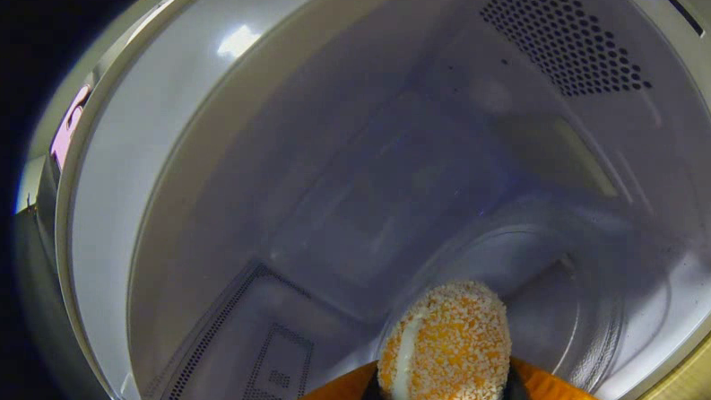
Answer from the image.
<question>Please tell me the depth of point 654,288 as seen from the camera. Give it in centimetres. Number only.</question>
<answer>7.5</answer>
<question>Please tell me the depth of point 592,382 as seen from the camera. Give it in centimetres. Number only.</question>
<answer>7.0</answer>
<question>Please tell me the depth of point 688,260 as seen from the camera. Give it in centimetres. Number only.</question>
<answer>6.2</answer>
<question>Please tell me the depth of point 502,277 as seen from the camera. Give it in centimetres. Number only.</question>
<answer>18.8</answer>
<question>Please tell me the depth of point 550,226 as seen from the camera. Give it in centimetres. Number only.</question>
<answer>18.1</answer>
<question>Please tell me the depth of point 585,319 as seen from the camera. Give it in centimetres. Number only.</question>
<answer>10.1</answer>
